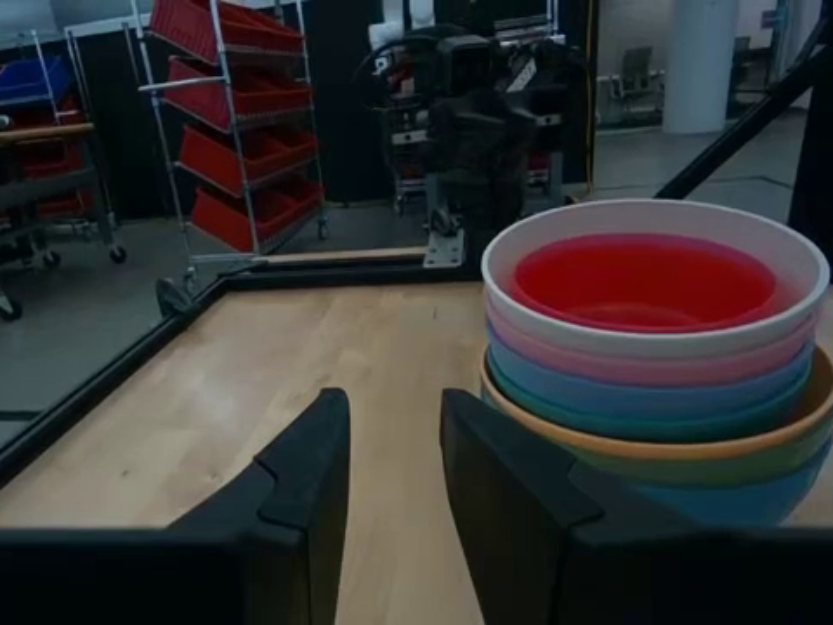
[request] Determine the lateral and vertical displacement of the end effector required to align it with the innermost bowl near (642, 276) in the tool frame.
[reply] Right 6.5 inches; down 1.4 inches.
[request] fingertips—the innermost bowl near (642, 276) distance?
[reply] About 11.2 inches.
